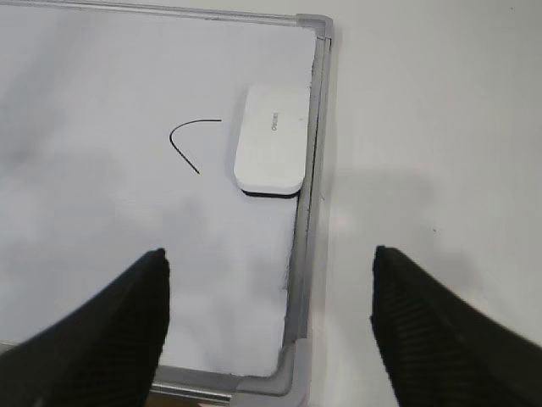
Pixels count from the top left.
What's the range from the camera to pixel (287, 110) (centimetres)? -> 39.5
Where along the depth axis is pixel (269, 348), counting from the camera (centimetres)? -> 28.7
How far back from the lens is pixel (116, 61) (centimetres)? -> 47.9
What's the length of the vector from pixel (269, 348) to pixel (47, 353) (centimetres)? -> 23.5
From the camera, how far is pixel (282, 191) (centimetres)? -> 35.0
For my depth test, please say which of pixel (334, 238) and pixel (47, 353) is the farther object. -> pixel (334, 238)
